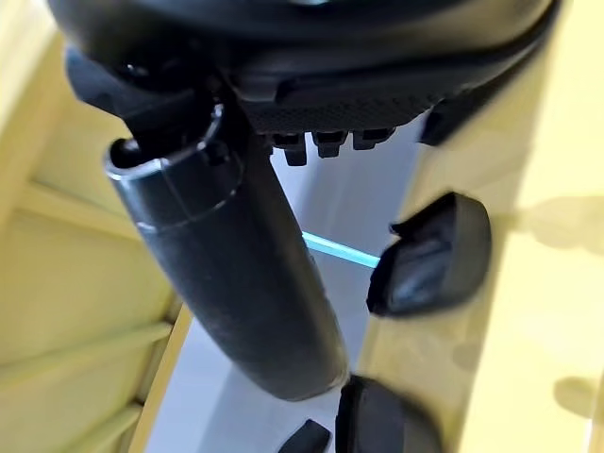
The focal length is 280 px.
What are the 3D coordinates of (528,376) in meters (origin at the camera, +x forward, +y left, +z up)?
(0.242, -0.194, -0.121)

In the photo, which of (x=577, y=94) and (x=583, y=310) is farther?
(x=577, y=94)

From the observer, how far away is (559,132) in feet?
1.009

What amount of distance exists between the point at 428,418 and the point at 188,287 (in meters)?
0.396

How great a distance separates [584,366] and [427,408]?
0.212 meters

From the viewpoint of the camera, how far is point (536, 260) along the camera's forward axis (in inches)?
10.95

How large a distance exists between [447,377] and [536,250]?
18.1 cm

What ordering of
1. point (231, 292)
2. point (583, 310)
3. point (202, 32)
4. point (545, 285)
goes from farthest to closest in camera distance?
point (545, 285), point (583, 310), point (231, 292), point (202, 32)

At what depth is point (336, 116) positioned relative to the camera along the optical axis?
0.209ft

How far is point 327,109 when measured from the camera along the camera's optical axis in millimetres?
61

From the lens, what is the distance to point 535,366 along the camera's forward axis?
0.782ft

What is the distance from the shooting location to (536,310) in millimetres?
258

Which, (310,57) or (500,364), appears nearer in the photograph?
(310,57)

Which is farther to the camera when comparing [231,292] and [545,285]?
[545,285]

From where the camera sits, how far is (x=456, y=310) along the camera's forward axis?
38.5 centimetres

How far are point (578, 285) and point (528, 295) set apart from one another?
0.051 metres

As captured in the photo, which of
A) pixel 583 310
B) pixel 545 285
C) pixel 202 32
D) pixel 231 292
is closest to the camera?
pixel 202 32

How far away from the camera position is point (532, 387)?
23.4cm

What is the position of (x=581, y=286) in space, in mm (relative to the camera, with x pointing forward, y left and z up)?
(222, -221, -41)

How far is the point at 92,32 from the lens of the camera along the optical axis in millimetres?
42

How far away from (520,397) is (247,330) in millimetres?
283

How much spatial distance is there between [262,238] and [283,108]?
0.093 ft

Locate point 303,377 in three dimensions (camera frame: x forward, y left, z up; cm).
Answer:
(8.8, -0.1, -4.4)
